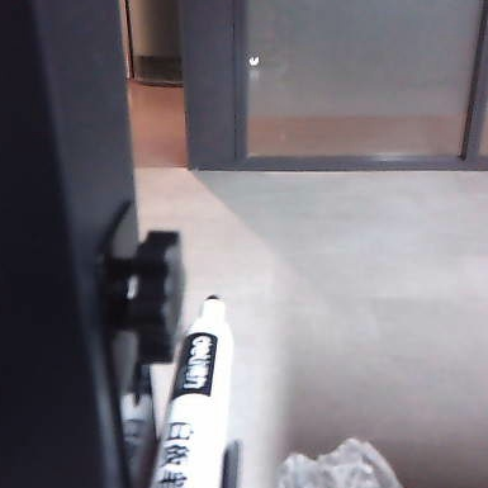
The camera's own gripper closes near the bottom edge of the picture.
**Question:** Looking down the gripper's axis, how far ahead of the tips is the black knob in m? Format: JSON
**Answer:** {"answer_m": 0.016}

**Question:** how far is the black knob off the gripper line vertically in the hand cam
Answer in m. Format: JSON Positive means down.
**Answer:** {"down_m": -0.028}

